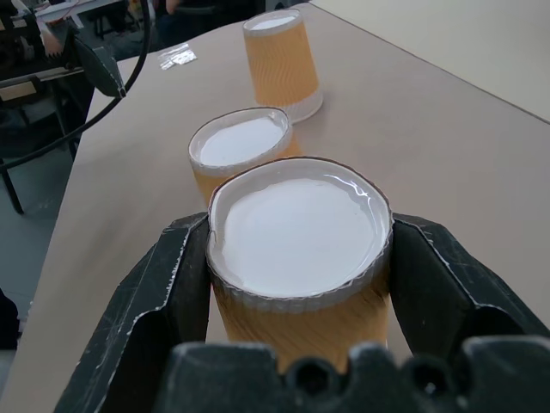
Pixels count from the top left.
Query: Tell which is farther away: pixel [163, 242] or pixel [338, 95].
Result: Pixel [338, 95]
Query: Tell which is farther away: pixel [210, 243] or pixel [119, 313].
Result: Pixel [210, 243]
Query: Tell which is farther away: pixel [287, 33] or pixel [449, 257].
Result: Pixel [287, 33]
Query: Could you estimate how far pixel [251, 251] is from the camera? Roughly is fine. Say it as you would aloud.
Result: Nine centimetres
Query: Measure pixel [210, 243] to pixel [338, 95], straight line. Roughly is fine. Say it as you would aloud.
Result: Twenty-nine centimetres
